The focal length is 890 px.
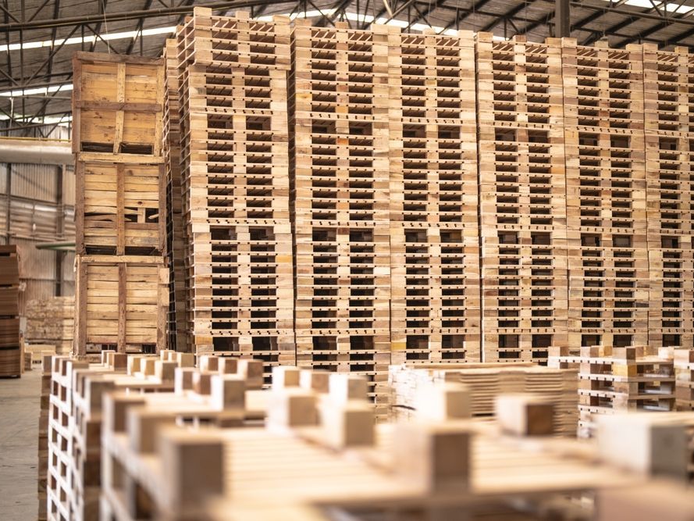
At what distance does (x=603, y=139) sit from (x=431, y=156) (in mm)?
2323

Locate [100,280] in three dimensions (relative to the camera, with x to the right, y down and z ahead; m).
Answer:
(-2.77, 0.22, 10.01)

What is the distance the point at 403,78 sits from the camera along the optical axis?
34.3 ft

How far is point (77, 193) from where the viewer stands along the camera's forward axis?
32.5 ft

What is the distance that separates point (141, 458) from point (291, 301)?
7348mm

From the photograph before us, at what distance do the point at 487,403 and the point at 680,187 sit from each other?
6.01 metres

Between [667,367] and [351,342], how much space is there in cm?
378

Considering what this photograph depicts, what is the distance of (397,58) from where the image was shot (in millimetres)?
10360

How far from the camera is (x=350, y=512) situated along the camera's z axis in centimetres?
241

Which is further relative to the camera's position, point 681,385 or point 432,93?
point 432,93

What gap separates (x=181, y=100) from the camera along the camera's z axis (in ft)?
36.4

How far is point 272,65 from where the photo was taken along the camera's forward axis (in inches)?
391

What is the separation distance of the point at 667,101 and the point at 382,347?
16.5ft

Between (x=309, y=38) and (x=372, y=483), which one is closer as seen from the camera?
(x=372, y=483)

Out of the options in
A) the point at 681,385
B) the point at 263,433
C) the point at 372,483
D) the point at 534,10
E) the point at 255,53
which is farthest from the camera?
the point at 534,10

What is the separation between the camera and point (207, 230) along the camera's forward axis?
375 inches

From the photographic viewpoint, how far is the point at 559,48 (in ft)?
36.1

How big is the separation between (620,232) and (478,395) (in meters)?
5.17

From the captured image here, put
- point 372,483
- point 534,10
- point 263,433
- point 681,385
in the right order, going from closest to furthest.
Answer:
1. point 372,483
2. point 263,433
3. point 681,385
4. point 534,10

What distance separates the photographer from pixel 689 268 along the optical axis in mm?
11168

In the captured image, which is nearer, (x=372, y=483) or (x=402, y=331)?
(x=372, y=483)

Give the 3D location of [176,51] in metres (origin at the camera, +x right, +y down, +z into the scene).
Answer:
(-2.22, -2.72, 11.56)

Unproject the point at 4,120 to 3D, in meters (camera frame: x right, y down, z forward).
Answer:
(-12.11, -4.94, 31.53)
